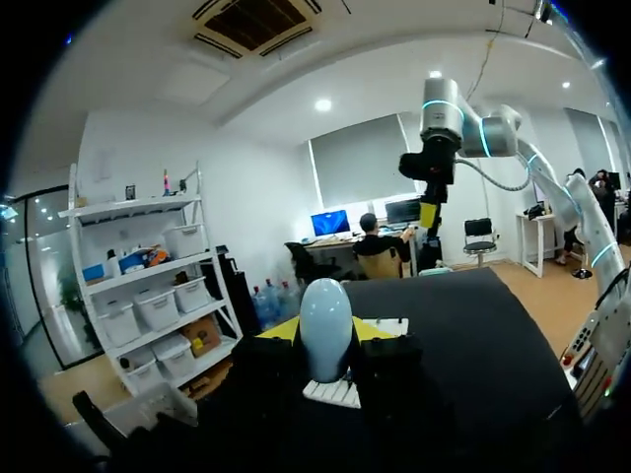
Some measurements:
Prompt: Guess how far the point at <383, 274> is from the lens. A rough figure will do.
Response: 1.9 meters

Prompt: Estimate how far from the lens the point at <363, 139> is. A rough figure will do.
Response: 2.9 meters

Prompt: Distance between the point at <363, 132> and the point at <383, 274> please
A rough figure will do.
Response: 2.3 meters

